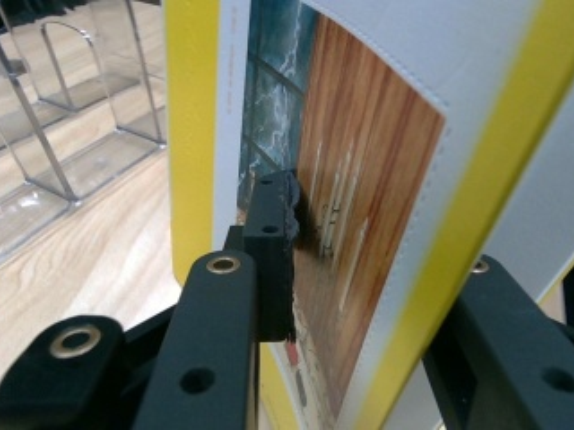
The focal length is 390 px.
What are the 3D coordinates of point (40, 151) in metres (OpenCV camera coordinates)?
(-0.145, -0.037, 0.232)

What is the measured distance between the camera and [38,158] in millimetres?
239

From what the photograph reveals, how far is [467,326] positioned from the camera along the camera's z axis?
6.3 cm

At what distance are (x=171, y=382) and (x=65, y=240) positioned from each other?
22.1 cm

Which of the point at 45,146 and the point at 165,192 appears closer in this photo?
the point at 45,146

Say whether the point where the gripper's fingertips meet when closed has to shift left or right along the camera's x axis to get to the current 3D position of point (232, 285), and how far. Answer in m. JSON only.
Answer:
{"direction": "left", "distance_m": 0.023}

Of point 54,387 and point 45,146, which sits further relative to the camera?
point 45,146

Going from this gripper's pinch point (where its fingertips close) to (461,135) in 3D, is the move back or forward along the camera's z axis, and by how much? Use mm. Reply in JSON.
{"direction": "back", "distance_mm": 57}

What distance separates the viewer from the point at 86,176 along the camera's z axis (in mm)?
279

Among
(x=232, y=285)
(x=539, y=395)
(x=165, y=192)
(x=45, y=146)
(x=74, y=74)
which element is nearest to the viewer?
(x=539, y=395)

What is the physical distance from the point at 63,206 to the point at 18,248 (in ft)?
0.12

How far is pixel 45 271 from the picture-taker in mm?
220

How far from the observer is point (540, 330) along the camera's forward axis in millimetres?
59

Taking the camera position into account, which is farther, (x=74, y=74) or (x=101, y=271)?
(x=74, y=74)

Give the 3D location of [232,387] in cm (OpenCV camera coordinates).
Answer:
(-0.7, 2.2, 5.0)

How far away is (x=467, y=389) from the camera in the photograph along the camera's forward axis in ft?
0.22

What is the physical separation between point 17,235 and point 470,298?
0.26 m

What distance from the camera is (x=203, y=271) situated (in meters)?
0.07

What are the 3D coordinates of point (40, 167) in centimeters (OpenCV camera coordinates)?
(-15.3, -3.0, 24.6)

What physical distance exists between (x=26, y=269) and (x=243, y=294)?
206 mm

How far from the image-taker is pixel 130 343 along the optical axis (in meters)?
0.07

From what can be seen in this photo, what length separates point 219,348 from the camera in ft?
0.18

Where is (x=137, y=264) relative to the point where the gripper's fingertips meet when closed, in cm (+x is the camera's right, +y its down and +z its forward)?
(-9.9, 2.6, 11.5)

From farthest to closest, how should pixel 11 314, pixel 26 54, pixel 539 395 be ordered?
1. pixel 26 54
2. pixel 11 314
3. pixel 539 395

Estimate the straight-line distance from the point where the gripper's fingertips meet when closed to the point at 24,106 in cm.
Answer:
18.8

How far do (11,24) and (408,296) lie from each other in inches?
14.12

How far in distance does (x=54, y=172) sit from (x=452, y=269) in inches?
9.82
